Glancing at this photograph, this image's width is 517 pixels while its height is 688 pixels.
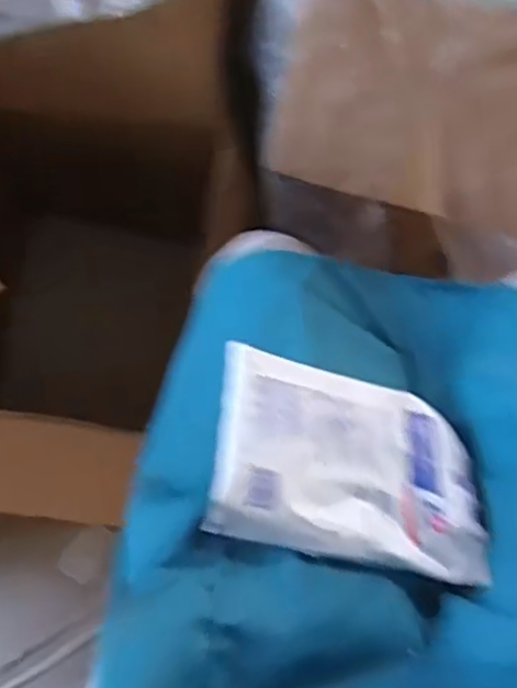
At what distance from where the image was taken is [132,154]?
1.029 m

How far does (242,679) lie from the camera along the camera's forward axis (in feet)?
1.430

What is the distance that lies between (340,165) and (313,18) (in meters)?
0.135

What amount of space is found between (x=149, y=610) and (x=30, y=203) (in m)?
0.723

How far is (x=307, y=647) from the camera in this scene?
0.454m

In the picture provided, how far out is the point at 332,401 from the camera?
1.665ft

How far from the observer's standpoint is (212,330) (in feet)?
1.792

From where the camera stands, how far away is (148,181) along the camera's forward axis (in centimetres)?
105.1

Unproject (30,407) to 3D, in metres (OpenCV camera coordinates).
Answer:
(-0.316, 0.086, 1.054)

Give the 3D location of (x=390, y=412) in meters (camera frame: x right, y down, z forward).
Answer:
(0.095, 0.048, 0.529)

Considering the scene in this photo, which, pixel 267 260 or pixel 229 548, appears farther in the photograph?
pixel 267 260

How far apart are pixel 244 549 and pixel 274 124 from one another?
1.338 ft

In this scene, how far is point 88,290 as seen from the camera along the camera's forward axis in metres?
1.072

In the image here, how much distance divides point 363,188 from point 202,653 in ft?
1.430

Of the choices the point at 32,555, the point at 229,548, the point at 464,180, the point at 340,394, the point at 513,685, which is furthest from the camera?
the point at 32,555

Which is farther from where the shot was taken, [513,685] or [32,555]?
[32,555]

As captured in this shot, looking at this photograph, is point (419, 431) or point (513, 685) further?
point (419, 431)

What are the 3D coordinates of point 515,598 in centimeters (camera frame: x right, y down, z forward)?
(16.6, 16.3, 48.1)

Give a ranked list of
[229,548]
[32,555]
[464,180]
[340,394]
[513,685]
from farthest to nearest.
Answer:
[32,555]
[464,180]
[340,394]
[229,548]
[513,685]

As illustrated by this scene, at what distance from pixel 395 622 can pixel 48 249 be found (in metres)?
0.749

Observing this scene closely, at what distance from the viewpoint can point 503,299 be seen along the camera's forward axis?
582mm

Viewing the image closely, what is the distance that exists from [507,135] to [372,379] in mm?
259

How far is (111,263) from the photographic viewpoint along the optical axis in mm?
1073
